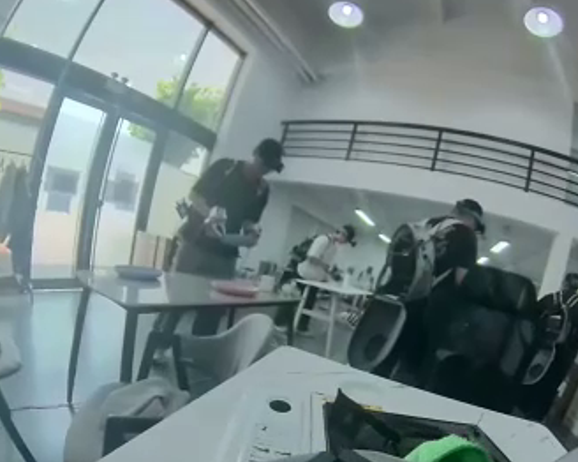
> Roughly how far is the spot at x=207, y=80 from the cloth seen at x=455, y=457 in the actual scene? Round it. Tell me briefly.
530 cm or so.
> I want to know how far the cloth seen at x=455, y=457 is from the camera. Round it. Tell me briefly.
7 cm, roughly.
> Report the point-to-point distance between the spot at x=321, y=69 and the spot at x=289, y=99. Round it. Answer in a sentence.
My estimate is 87 cm.
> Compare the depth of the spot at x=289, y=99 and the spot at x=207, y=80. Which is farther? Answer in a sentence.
The spot at x=289, y=99 is further.
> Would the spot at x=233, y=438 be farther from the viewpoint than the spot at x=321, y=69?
no
